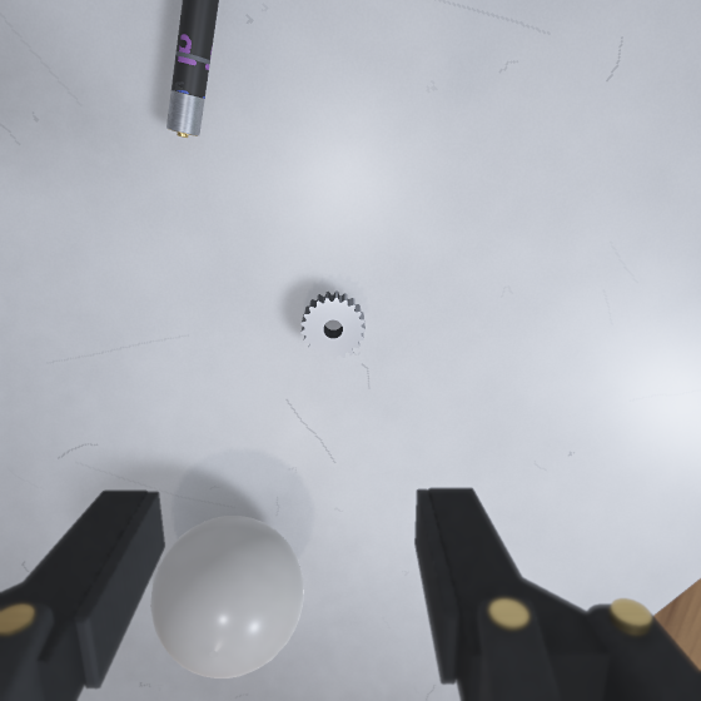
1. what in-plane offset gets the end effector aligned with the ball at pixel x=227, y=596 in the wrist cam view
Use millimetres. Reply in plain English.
Shift it 29 millimeters to the left and 77 millimeters down.
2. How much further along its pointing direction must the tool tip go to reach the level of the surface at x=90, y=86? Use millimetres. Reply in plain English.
115 millimeters or so.
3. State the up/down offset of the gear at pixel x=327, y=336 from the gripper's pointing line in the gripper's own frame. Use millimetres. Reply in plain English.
A correction of 3 millimeters up.
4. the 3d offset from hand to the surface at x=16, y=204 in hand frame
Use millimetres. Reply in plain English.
I'd say 102 millimeters to the left, 48 millimeters up and 117 millimeters forward.
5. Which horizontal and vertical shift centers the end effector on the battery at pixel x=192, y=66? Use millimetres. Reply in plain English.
Go 36 millimeters to the left and 90 millimeters up.
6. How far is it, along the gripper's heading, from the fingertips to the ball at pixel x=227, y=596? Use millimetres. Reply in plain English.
The ball at pixel x=227, y=596: 70 millimeters.
